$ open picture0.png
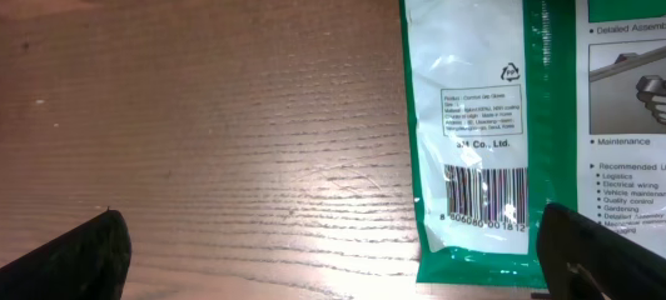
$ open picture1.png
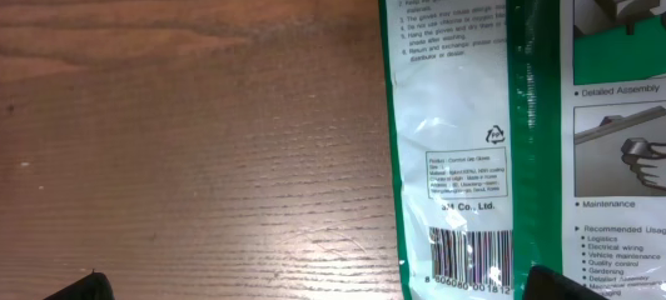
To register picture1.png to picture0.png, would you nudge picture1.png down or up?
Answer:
up
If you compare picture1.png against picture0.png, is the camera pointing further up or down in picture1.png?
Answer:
up
